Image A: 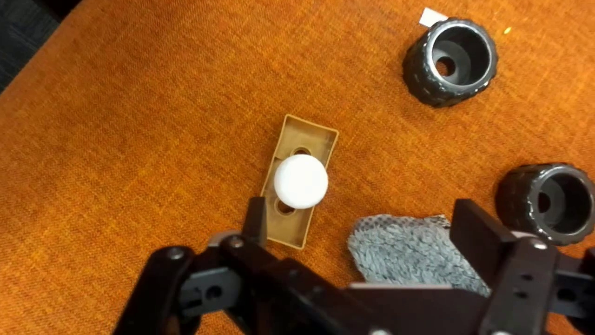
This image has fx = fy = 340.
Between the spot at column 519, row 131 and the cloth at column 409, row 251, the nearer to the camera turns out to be the cloth at column 409, row 251.
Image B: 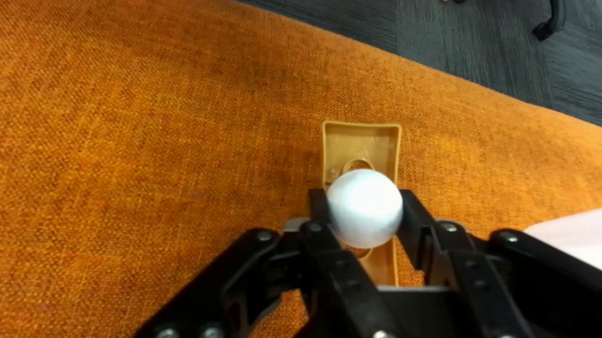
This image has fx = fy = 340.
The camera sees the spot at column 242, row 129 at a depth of 20 cm.
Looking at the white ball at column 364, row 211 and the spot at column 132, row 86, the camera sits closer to the white ball at column 364, row 211.
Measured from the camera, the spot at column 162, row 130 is 19 cm away.
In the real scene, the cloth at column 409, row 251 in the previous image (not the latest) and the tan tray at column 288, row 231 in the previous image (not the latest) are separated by 8 cm, point to point.
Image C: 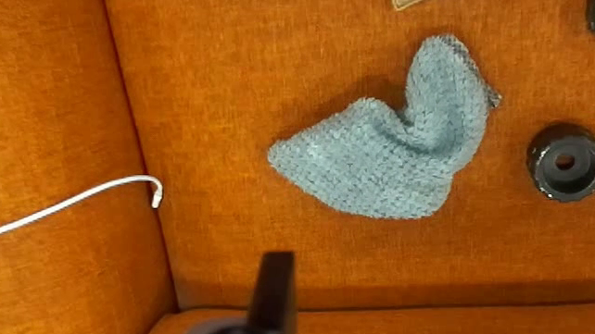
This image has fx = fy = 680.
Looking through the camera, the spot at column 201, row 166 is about 62 cm away.
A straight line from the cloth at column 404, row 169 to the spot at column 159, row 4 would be 24 cm long.
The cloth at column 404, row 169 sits 51 cm from the camera.
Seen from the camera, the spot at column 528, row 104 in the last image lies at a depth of 55 cm.
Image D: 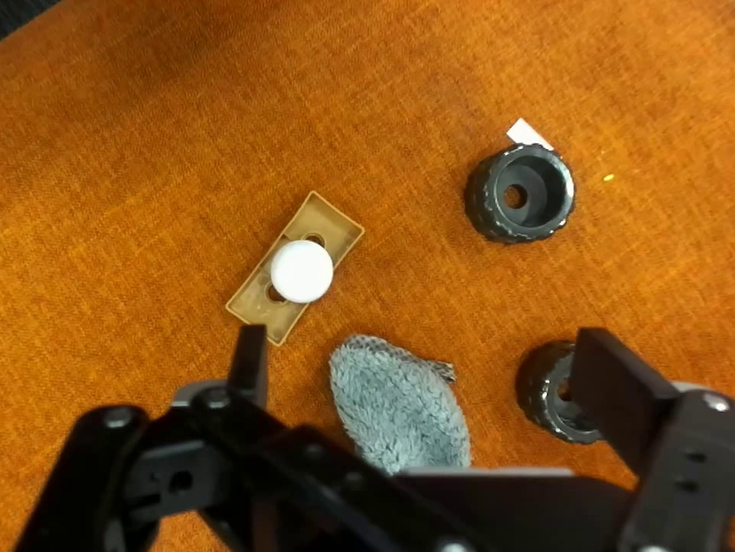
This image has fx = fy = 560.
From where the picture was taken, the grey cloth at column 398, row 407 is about 32 cm away.
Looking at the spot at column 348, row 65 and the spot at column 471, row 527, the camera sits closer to the spot at column 471, row 527.
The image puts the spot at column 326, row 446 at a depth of 9 cm.
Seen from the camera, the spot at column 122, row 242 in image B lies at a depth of 16 cm.
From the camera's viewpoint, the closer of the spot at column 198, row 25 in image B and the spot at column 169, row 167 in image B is the spot at column 169, row 167 in image B.
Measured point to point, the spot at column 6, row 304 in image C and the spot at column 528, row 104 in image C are 44 cm apart.
